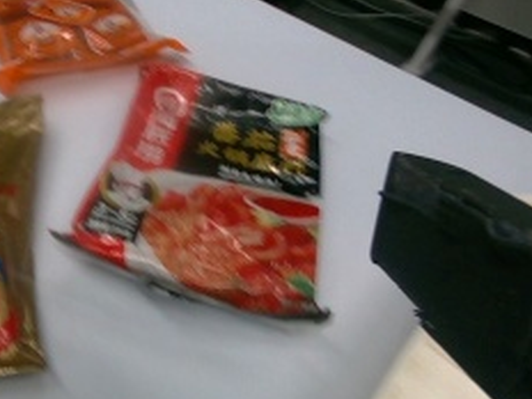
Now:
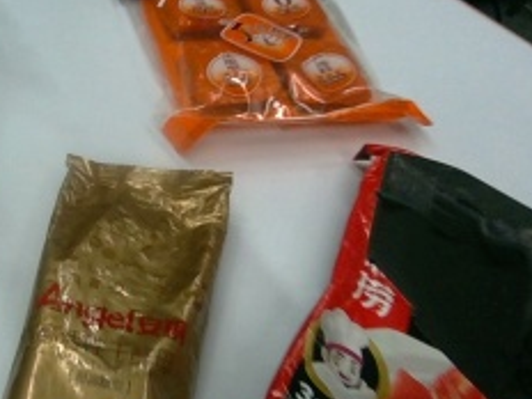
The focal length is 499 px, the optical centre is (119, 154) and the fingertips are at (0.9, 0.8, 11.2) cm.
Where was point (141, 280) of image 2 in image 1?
out of view
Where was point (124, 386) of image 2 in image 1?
out of view
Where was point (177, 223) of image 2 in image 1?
[6, 135]
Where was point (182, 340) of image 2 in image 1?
[12, 195]
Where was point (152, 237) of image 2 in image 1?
out of view
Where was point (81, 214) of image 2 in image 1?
out of view
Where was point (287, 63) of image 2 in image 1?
[82, 24]
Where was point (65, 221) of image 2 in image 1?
out of view
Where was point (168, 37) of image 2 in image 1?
out of view
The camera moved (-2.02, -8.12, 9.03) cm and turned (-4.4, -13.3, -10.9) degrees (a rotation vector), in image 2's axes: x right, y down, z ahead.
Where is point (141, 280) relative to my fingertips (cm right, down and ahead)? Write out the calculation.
In image 1: out of view, so can't triangulate
Estimated depth: about 22.6 cm
Right of the camera = (x - centre x) * depth / focal length = (141 - 119) * 22.6 / 499 = 1.0 cm
Down from the camera = (y - centre y) * depth / focal length = (280 - 154) * 22.6 / 499 = 5.7 cm
From the fingertips = (right, down, depth) - fingertips = (1.0, 5.7, 22.6) - (0.9, 0.8, 11.2) = (0.1, 4.9, 11.4) cm
Between the fingers? no
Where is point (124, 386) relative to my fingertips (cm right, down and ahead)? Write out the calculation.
In image 1: out of view, so can't triangulate
Estimated depth: about 19.1 cm
Right of the camera = (x - centre x) * depth / focal length = (124 - 119) * 19.1 / 499 = 0.2 cm
Down from the camera = (y - centre y) * depth / focal length = (386 - 154) * 19.1 / 499 = 8.9 cm
From the fingertips = (right, down, depth) - fingertips = (0.2, 8.9, 19.1) - (0.9, 0.8, 11.2) = (-0.7, 8.1, 7.9) cm
Between the fingers? no
